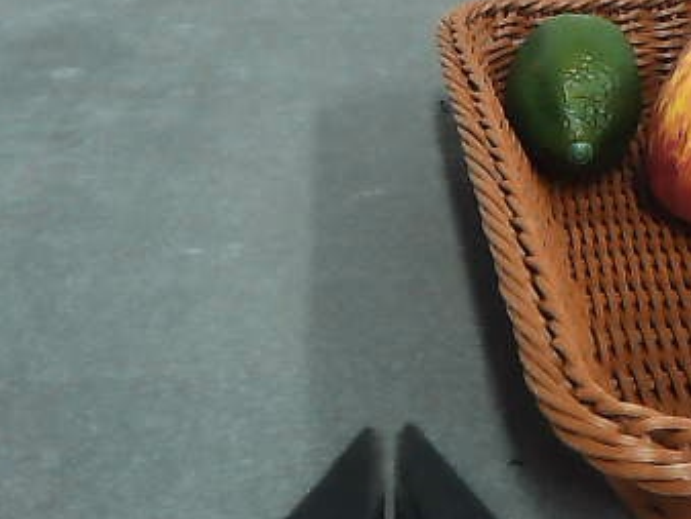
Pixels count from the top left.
**Which of these two is further from the camera: pixel [425, 220], pixel [505, 382]?
(A) pixel [425, 220] (B) pixel [505, 382]**
(A) pixel [425, 220]

**Compare pixel [497, 29] with pixel [68, 99]: which one is closer to the camera?
(A) pixel [68, 99] (B) pixel [497, 29]**
(B) pixel [497, 29]

**Where along the depth axis is pixel [210, 437], counting from the camera?
(A) 44.4 centimeters (B) 28.8 centimeters**
(B) 28.8 centimeters

**Estimate how far from the lens pixel [187, 495] is.
(A) 27.0 centimeters (B) 48.0 centimeters**
(A) 27.0 centimeters

**does pixel [339, 444] sit further than 40 centimeters away from the lens
(A) Yes (B) No**
(B) No

**Give an estimate of the distance between pixel [187, 495] and pixel [497, 29].
(A) 24.6 centimeters (B) 12.8 centimeters (C) 91.1 centimeters (D) 47.4 centimeters**
(A) 24.6 centimeters

**Between pixel [425, 220] and pixel [68, 99], what's the distance?
(A) 21.9 centimeters (B) 15.0 centimeters**
(A) 21.9 centimeters

